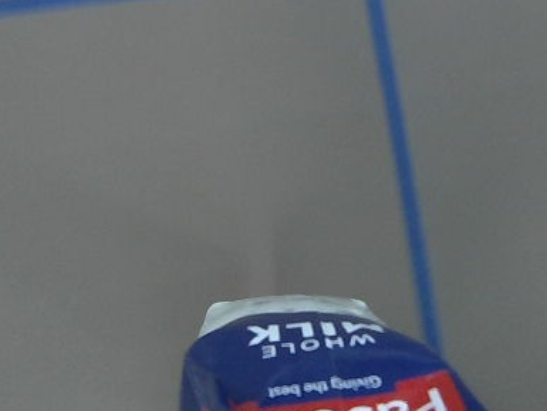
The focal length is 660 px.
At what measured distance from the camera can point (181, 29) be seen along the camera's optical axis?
1.162 ft

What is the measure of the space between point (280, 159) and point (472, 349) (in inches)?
5.91

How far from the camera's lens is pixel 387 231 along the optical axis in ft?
1.200

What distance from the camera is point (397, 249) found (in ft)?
1.201

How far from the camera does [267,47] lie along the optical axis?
0.361 metres

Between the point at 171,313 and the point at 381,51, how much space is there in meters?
0.184

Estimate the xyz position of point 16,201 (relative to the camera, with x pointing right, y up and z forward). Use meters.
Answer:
(-0.130, 0.002, 0.337)

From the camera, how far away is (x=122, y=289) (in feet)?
1.126

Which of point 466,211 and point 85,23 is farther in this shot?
point 466,211

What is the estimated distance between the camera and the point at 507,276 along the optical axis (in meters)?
0.375

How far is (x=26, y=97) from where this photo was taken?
34.0 cm

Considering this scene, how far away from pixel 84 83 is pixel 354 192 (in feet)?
0.510

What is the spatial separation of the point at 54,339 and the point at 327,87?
7.68 inches

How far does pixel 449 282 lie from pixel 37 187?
0.745 ft

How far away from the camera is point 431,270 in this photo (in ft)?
1.208

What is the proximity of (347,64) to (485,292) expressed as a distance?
0.491ft

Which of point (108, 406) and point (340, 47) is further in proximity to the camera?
point (340, 47)

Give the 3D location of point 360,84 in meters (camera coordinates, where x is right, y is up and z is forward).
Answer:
(0.049, 0.068, 0.368)

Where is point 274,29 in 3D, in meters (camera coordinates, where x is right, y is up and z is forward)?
(0.001, 0.097, 0.362)

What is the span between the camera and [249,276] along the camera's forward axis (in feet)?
1.158
